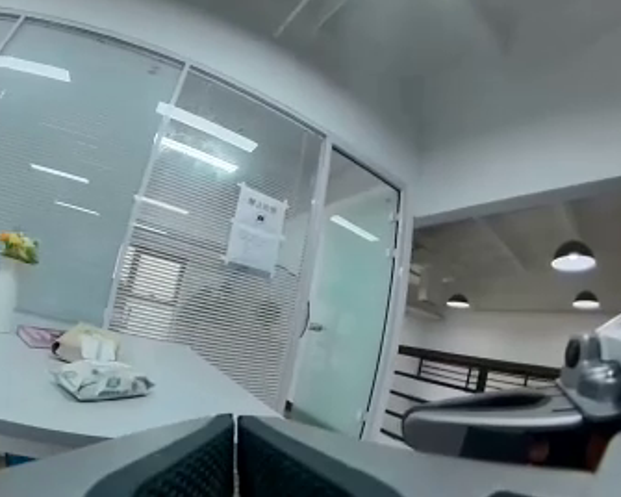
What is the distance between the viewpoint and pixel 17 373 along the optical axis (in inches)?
12.84

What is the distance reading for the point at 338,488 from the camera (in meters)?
0.054

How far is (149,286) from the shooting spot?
47.86 inches

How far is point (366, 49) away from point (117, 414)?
11.078 feet

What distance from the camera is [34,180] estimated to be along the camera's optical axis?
0.914m

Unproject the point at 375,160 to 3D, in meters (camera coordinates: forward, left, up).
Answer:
(2.482, -0.578, 0.764)

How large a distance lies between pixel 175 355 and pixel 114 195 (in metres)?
0.857

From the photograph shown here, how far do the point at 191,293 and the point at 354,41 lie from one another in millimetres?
2833

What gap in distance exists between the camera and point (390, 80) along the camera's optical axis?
2.922 m

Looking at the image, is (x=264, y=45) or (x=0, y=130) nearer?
(x=0, y=130)

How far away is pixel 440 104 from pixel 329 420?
331.1cm

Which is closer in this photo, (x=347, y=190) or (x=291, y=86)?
(x=291, y=86)

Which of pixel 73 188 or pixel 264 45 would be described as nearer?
pixel 73 188

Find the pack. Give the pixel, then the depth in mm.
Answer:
(102,386), 385 mm

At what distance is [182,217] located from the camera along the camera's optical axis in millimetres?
1378

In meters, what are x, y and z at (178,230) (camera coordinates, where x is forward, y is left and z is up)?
(1.355, 0.681, 0.104)

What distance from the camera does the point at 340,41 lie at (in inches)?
98.76

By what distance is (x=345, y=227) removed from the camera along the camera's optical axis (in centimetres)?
231.2
